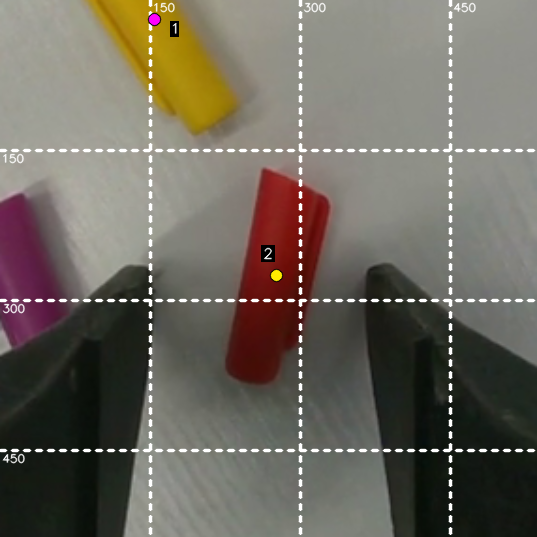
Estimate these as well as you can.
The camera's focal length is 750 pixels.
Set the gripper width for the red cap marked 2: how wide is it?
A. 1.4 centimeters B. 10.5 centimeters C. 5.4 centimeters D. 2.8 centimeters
A.
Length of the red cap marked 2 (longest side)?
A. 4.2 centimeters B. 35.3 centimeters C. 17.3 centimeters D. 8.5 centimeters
A.
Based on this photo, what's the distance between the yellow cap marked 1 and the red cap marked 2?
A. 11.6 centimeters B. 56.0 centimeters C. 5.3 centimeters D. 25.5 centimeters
C.
